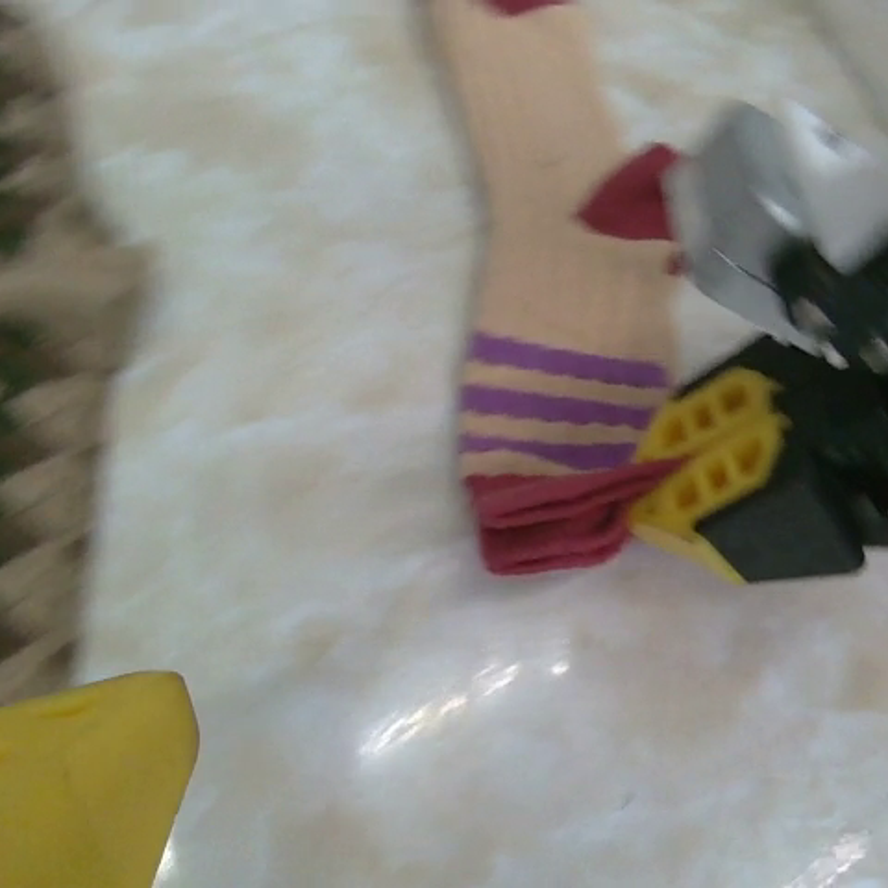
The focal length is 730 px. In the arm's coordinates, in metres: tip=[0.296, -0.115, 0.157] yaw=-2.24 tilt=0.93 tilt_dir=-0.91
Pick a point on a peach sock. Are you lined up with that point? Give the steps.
Peach sock: at (563, 278)
Spot straight below the gripper: (407, 758)
Error right in the image ≈ 0.046 m
Error up in the image ≈ 0.185 m
Image right, in the arm's axes = (cos(yaw), sin(yaw)) = (cos(-2.24), sin(-2.24)) = (-0.620, -0.784)
Image up, in the arm's axes = (-sin(yaw), cos(yaw)) = (0.784, -0.620)
Move = error right × image right + error up × image up = 0.046 × (-0.620, -0.784) + 0.185 × (0.784, -0.620) = (0.117, -0.151) m
New position = tip + move = (0.296, -0.115) + (0.117, -0.151) = (0.413, -0.266) m
Distance to move = √(0.117² + (-0.151)²) = 0.191 m
Lined up (within 0.02 m)? 0.191 ≥ 0.02, so no
